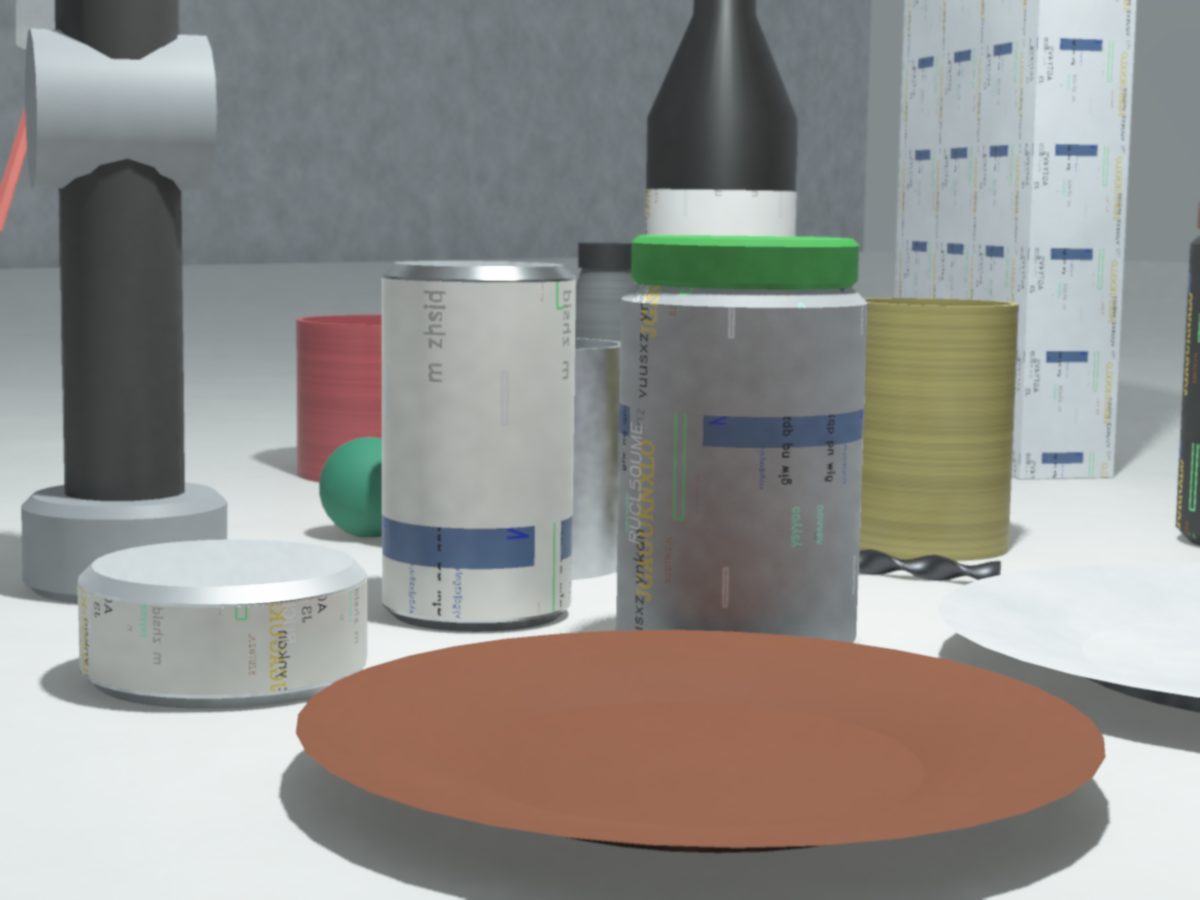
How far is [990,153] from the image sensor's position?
106.6 cm

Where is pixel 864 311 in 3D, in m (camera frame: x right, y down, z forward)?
(0.082, -0.043, 0.607)

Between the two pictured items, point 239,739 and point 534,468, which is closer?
point 239,739

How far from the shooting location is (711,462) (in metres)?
0.588

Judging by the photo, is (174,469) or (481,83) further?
(481,83)

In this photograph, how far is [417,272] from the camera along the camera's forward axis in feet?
2.106

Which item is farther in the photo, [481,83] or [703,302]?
[481,83]

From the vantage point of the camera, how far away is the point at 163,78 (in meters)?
0.678

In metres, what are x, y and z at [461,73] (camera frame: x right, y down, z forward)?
(-0.328, -0.891, 4.611)

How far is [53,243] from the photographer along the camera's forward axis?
148.95 inches

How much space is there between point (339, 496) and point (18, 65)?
3.133 metres

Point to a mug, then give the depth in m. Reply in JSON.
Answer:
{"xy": [938, 427], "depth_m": 0.788}

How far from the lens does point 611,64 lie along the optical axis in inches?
198.22

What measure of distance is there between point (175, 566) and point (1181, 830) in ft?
0.960

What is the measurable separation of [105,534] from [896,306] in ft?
1.064

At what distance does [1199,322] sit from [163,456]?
1.424 ft

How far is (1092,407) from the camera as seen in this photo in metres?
1.040

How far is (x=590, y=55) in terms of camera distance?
496.7cm
